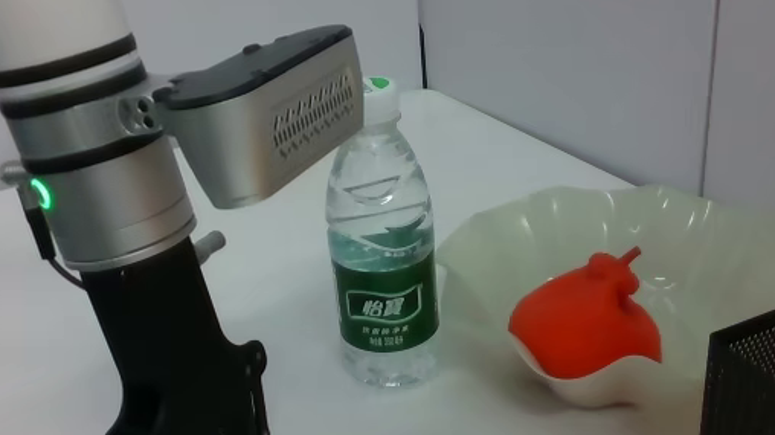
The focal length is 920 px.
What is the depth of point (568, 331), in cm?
48.9
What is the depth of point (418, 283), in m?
0.511
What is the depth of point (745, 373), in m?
0.357
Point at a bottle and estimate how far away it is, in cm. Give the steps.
Position in the image: (377, 203)
Opposite edges: (370, 78), (392, 387)
Apparent size = √((392 − 370)² + (387 − 78)²) = 310 px
True size ≈ 18.0 cm
Distance from the camera = focal length × true size / apparent size = 920 × 18.0 / 310 = 53.4 cm
